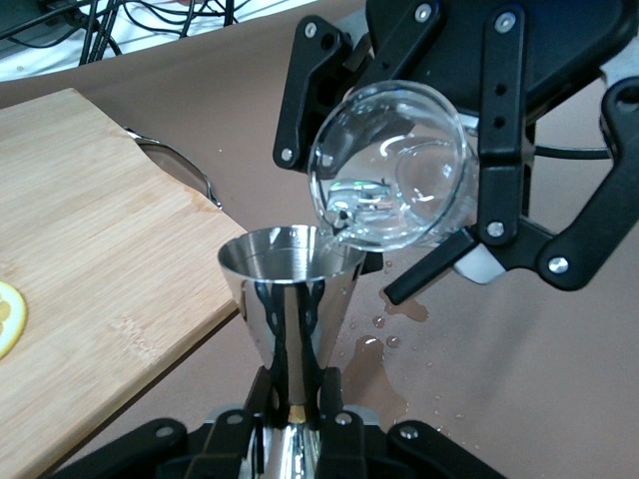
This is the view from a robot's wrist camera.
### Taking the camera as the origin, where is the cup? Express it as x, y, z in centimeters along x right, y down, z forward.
[2.3, -2.5, 12.5]

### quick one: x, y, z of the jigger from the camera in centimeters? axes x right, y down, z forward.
[-0.9, 1.6, 10.8]

